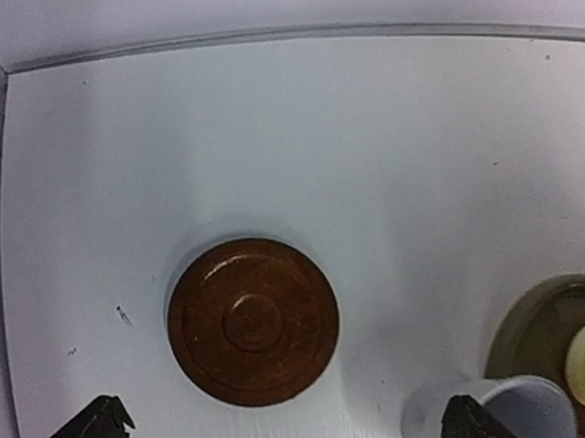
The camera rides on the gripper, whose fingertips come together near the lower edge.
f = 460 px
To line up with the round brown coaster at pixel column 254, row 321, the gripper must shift left.
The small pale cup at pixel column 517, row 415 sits 207 mm from the gripper's fingertips.
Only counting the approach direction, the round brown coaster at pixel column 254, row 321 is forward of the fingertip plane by 160 mm.
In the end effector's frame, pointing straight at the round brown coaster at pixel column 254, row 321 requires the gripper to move down.
